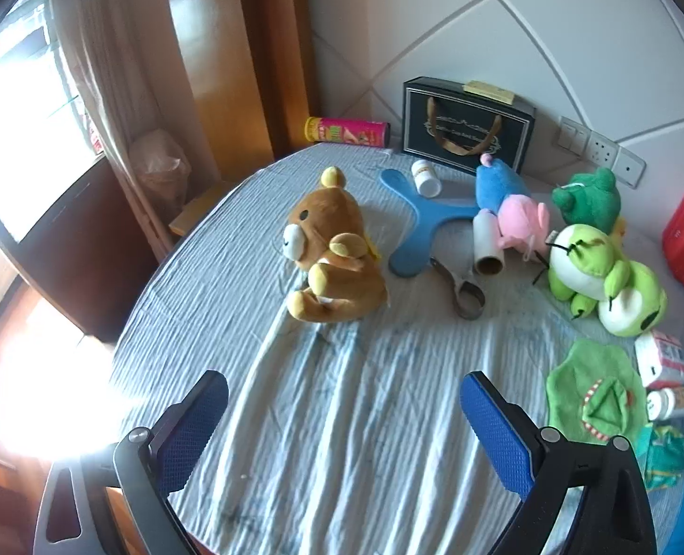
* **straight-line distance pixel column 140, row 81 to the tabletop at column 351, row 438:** 1.62 meters
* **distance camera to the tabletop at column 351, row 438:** 0.28 meters
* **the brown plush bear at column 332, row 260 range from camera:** 0.30 meters
